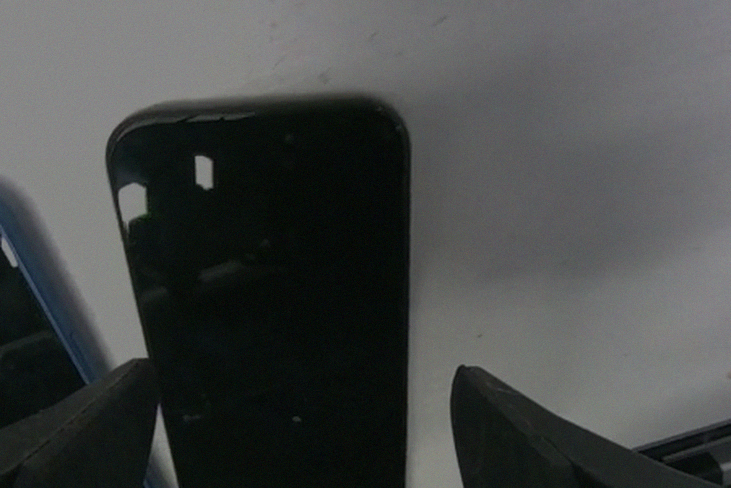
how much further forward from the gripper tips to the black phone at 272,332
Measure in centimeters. 2.2
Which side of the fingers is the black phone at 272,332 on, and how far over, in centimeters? left: 0.9
